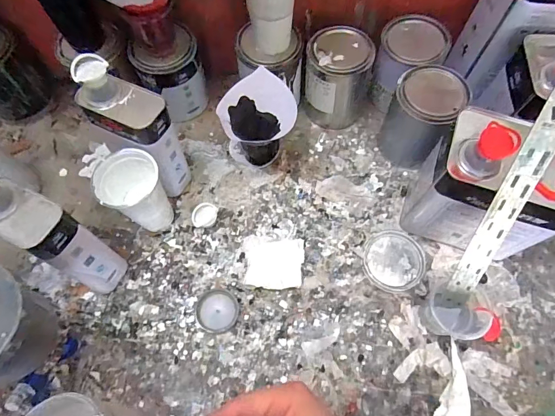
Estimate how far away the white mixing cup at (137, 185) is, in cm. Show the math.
Opposite edges: (142, 149), (142, 227)
Physical size ≈ 11.5 cm
Size in pixels = 227 - 149 = 78 px
Focal length ≈ 380 px
Distance = focal length * physical size / size in pixels = 380 * 11.5 / 78 = 56.0 cm
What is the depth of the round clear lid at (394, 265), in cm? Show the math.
Opposite edges: (362, 261), (426, 261)
Physical size ≈ 9.9 cm
Size in pixels = 426 - 362 = 64 px
Distance = focal length * physical size / size in pixels = 380 * 9.9 / 64 = 58.8 cm
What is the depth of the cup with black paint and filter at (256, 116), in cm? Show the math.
Opposite edges: (285, 82), (230, 155)
Physical size ≈ 14.6 cm
Size in pixels = sqrt((285 - 230)^2 + (155 - 82)^2) = 91 px
Distance = focal length * physical size / size in pixels = 380 * 14.6 / 91 = 61.0 cm
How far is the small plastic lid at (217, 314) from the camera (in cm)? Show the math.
Opposite edges: (195, 311), (239, 311)
Physical size ≈ 6.3 cm
Size in pixels = 239 - 195 = 44 px
Distance = focal length * physical size / size in pixels = 380 * 6.3 / 44 = 54.4 cm
